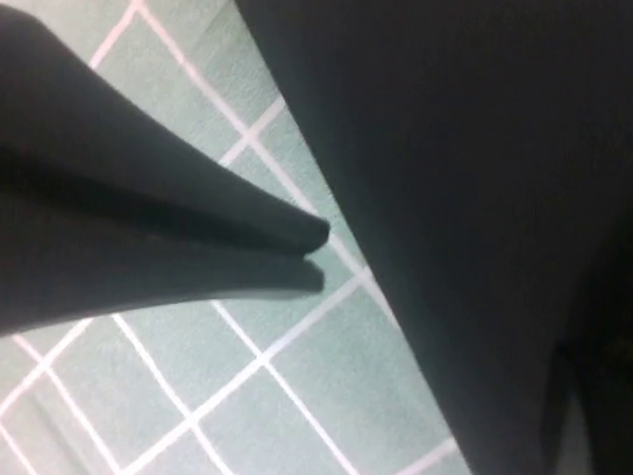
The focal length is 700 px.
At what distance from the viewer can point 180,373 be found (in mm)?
231

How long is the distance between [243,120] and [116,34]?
0.171 ft

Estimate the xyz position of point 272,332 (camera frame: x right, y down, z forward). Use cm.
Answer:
(-1.3, 2.8, 21.0)

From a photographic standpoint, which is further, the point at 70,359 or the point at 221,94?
the point at 70,359

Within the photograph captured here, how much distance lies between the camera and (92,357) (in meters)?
0.249

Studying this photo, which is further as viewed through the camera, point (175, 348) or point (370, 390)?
point (175, 348)

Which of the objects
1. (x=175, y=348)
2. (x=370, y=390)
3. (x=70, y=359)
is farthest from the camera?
(x=70, y=359)

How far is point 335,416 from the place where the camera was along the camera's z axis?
0.205m

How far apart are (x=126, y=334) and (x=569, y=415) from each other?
17.1 centimetres

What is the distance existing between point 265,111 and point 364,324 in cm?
6.6

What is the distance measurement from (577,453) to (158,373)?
0.539 ft

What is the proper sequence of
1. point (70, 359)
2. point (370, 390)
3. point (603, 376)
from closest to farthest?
point (603, 376) < point (370, 390) < point (70, 359)

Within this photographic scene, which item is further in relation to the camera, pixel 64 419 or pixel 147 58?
pixel 64 419

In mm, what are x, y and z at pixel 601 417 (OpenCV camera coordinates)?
(34, 21, 83)

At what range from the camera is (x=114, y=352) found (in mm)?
244

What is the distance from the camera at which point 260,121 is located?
0.201 metres

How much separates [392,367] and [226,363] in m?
0.057

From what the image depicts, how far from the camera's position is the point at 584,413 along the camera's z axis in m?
0.090

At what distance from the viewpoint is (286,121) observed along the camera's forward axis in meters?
0.197

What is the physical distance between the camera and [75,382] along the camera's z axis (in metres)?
0.255

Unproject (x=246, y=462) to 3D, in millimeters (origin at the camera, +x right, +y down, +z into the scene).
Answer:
(-22, 72, 224)

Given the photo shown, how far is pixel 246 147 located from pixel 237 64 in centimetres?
2.3

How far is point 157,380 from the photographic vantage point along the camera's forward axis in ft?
0.775
